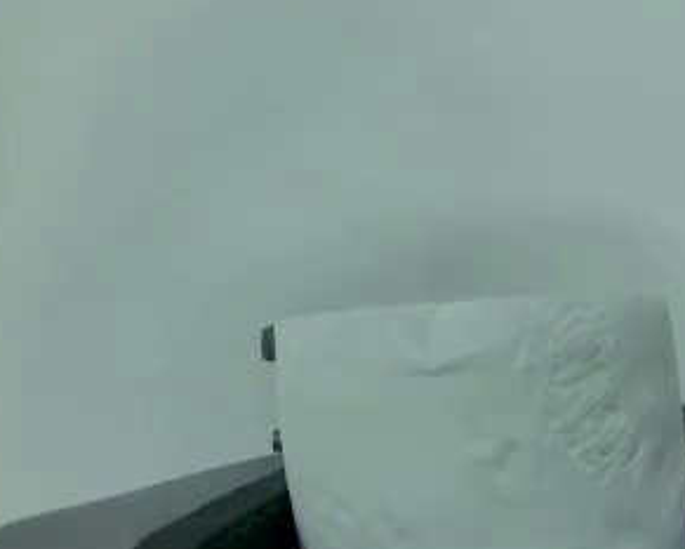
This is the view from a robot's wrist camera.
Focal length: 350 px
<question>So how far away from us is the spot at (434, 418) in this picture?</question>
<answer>It's about 6.4 centimeters away.</answer>
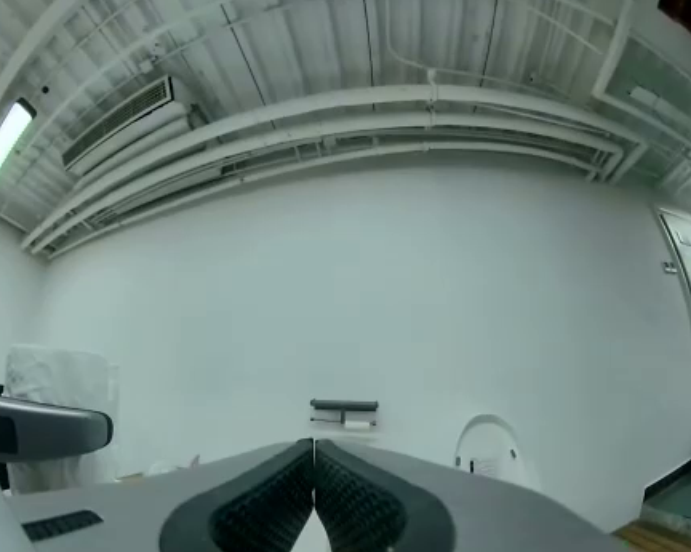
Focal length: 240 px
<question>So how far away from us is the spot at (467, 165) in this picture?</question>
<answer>It's about 171.9 centimeters away.</answer>
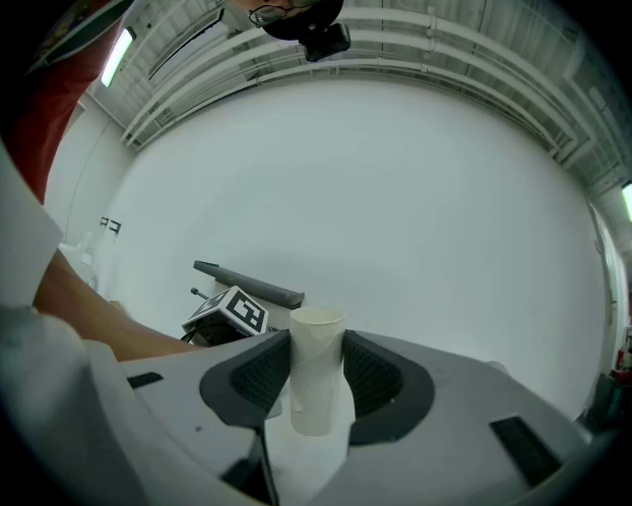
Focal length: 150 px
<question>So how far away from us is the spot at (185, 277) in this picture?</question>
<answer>It's about 45.2 centimeters away.</answer>
